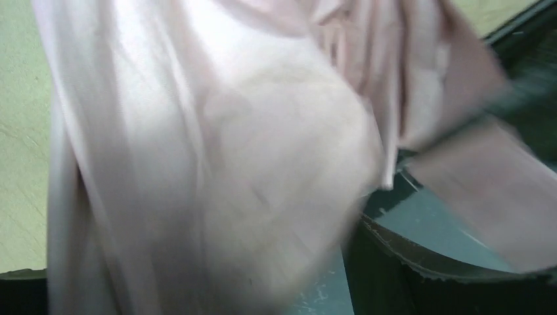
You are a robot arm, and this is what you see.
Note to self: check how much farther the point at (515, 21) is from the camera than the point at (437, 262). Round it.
24 cm
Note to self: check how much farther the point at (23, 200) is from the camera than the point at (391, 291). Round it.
16 cm
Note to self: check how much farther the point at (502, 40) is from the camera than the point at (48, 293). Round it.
26 cm
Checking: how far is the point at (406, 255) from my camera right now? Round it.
8 cm
